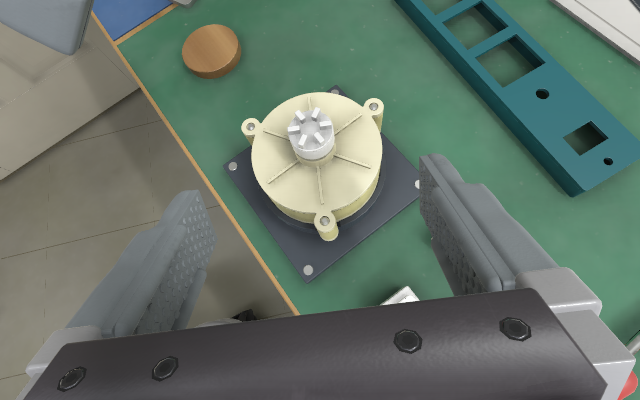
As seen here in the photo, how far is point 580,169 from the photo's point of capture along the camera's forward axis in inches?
9.15

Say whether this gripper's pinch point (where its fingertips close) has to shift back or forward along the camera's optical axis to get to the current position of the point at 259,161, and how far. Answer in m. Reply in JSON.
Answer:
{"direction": "forward", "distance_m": 0.066}

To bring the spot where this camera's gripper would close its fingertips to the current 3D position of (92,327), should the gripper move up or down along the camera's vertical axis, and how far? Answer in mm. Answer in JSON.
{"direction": "down", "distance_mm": 32}

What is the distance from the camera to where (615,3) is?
261mm

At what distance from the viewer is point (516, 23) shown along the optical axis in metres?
0.272

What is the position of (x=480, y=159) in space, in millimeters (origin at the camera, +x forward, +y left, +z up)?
(259, -121, 31)

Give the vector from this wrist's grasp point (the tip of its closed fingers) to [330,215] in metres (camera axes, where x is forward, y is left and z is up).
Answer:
(0.051, -0.010, -0.009)

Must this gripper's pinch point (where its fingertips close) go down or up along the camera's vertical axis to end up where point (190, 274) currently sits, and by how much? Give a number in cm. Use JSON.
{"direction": "down", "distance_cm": 2.8}

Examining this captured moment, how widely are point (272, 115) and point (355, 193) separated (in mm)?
78

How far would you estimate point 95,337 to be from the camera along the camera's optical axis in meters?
0.084

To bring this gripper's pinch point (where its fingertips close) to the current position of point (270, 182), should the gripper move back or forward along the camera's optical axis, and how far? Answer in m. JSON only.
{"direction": "forward", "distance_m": 0.060}

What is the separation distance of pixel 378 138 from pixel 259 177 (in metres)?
0.079

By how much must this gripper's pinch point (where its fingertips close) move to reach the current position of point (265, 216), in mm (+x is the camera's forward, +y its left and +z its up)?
(104, 37, -12)

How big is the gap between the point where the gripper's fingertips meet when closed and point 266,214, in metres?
0.111

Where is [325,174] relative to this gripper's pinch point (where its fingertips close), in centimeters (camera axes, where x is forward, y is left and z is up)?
(5.9, -0.7, 1.6)

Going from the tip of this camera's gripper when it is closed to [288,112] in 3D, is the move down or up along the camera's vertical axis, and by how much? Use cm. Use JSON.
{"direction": "up", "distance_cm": 5.8}

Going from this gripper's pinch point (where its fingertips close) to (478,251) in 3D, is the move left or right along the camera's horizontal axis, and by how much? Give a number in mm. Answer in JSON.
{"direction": "right", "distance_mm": 45}

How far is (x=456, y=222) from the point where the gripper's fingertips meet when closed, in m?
0.069

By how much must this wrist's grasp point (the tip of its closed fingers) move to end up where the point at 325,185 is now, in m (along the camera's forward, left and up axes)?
(0.057, -0.007, 0.009)

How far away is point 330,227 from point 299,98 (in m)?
0.091
